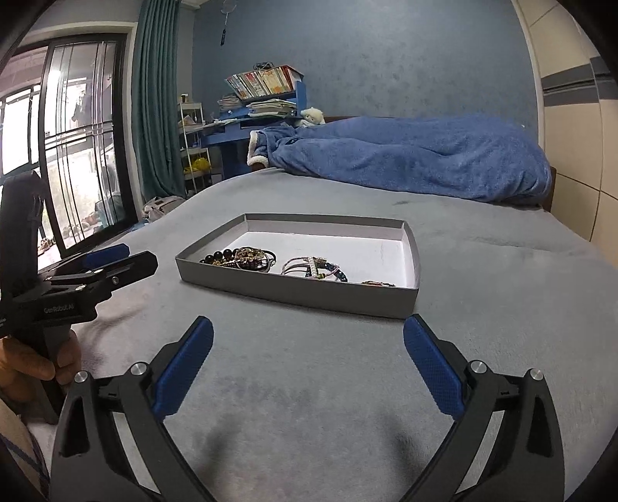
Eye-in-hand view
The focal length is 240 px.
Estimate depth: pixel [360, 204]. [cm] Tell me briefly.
The camera sees pixel [360, 204] at a depth of 59.6 cm.
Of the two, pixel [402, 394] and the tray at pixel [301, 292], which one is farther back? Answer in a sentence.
Of pixel [402, 394] and the tray at pixel [301, 292], the one with the larger depth is the tray at pixel [301, 292].
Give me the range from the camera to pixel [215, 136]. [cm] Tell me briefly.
The distance from the camera to pixel [215, 136] is 154.8 cm.
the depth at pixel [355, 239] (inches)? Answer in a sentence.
Seen from the camera, pixel [355, 239] lies at a depth of 15.0 in.
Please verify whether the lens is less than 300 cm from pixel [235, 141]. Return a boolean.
True
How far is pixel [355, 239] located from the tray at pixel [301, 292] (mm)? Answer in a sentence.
Between pixel [355, 239] and the tray at pixel [301, 292], the distance is 181 mm.
